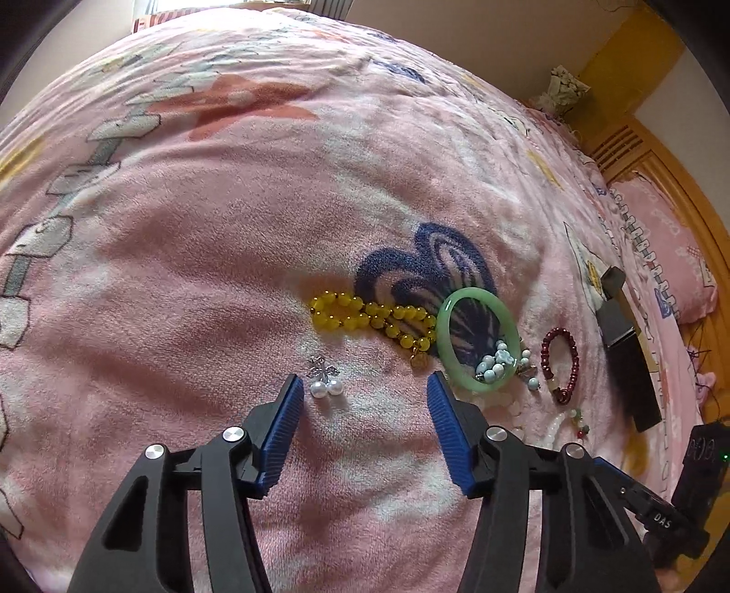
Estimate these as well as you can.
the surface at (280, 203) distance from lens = 156mm
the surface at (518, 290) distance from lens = 219mm
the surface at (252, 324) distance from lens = 128mm
